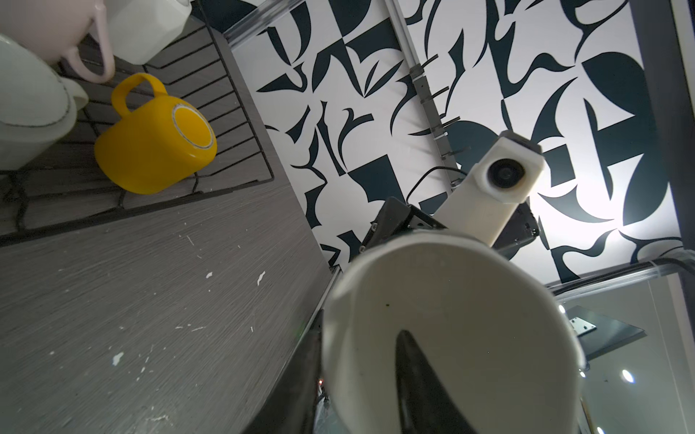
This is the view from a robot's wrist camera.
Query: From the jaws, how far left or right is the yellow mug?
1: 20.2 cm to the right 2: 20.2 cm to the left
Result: 2
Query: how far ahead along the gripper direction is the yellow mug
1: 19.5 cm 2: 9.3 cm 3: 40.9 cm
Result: 1
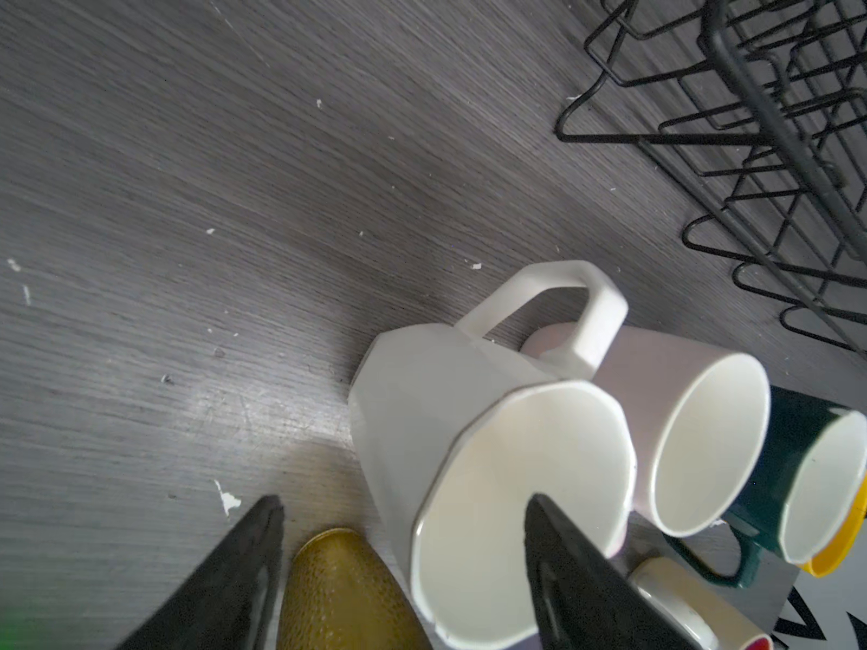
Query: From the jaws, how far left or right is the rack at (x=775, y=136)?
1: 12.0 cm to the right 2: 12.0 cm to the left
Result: 1
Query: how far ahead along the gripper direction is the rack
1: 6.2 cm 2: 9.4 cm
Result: 1
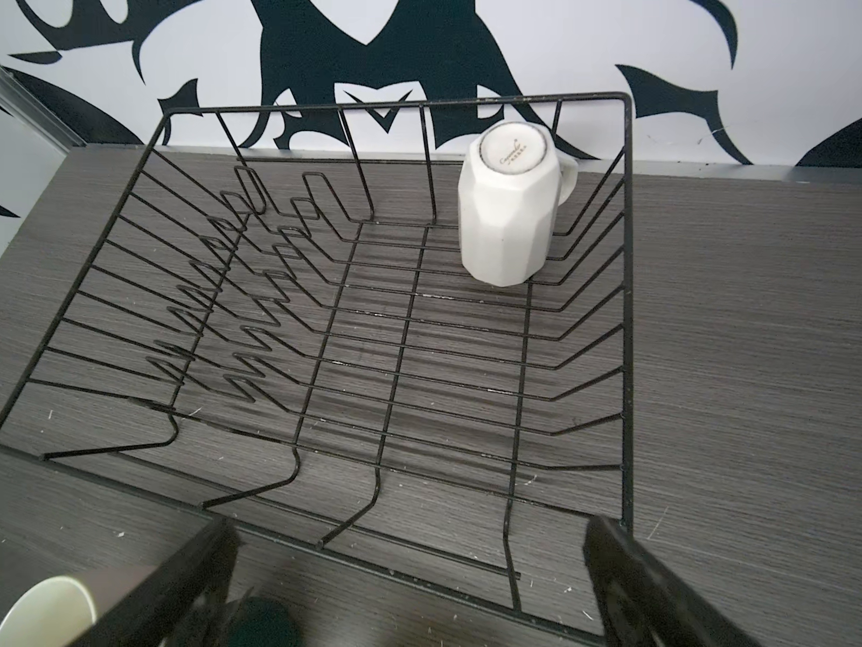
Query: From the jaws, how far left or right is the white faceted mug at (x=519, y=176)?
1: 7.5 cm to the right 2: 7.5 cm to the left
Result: 1
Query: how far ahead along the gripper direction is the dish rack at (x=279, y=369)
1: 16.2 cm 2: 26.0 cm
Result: 2
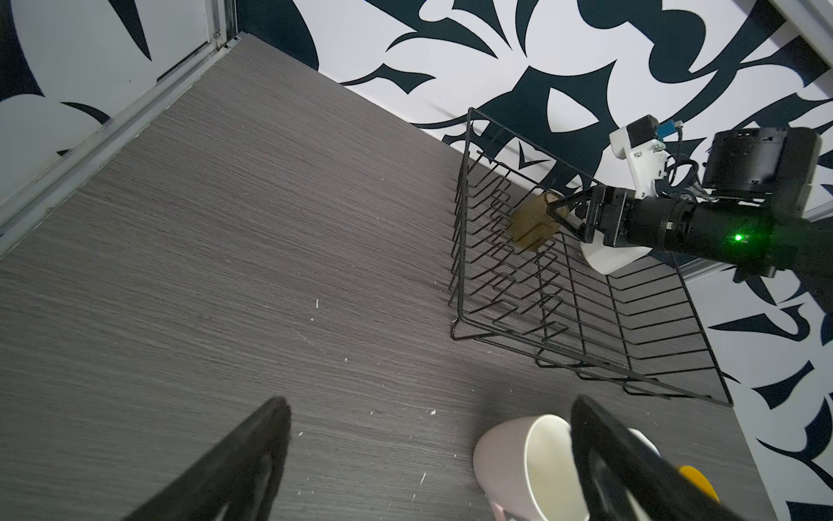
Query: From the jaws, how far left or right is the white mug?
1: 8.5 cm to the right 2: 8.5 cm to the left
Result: 1
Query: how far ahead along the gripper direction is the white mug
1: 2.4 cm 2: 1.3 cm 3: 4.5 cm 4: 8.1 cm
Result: 4
